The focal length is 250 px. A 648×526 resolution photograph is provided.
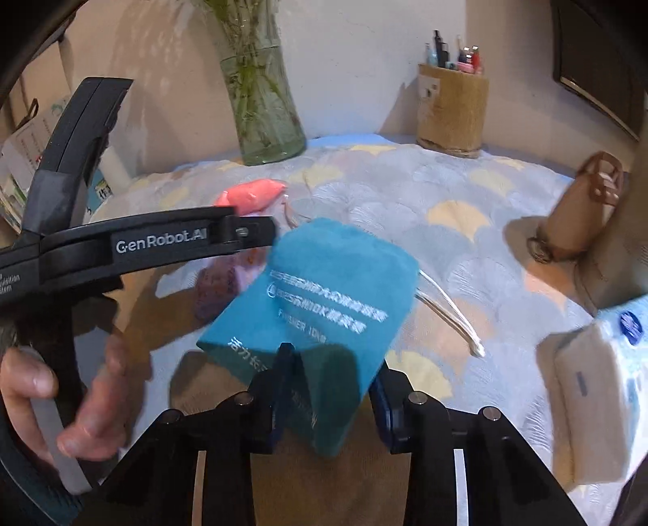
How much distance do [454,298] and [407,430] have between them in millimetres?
100

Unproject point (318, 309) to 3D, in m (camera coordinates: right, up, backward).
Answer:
(-0.003, -0.011, -0.114)

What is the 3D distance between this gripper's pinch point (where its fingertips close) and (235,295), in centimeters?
6.4

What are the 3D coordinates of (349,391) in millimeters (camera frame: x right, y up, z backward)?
(9, -42, -94)

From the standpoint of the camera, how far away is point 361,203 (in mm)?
205

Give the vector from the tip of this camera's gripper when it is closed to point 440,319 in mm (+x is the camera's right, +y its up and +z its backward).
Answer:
(66, 17, -5)

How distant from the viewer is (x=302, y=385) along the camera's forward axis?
10.2 centimetres

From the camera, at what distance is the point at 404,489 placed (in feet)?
0.275

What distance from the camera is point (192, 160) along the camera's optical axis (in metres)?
0.372

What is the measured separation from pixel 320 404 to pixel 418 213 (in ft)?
0.541

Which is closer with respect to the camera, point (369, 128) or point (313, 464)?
point (313, 464)

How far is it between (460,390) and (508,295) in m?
0.076

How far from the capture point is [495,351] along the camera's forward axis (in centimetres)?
11.6

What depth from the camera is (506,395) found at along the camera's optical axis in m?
0.100

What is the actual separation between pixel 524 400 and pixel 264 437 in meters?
0.133

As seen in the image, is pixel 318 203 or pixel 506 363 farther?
pixel 318 203

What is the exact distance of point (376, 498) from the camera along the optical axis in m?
0.083

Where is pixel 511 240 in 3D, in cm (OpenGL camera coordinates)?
(15.3, 3.8, -16.2)

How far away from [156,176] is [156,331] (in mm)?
343

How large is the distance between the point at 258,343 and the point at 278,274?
4.0 centimetres

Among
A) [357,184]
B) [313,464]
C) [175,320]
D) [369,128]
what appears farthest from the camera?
[369,128]

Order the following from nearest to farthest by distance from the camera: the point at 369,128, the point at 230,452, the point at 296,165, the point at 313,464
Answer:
the point at 230,452 < the point at 313,464 < the point at 296,165 < the point at 369,128

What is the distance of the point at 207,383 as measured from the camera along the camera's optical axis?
12.7 cm

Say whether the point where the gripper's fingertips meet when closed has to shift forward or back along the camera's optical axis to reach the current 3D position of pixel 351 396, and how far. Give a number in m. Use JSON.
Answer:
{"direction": "back", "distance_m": 0.036}

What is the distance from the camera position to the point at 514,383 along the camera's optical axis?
0.102 m

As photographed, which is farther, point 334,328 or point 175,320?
point 175,320

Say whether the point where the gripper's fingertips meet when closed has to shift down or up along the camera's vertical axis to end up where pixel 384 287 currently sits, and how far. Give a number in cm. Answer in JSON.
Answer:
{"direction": "up", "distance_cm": 3.6}
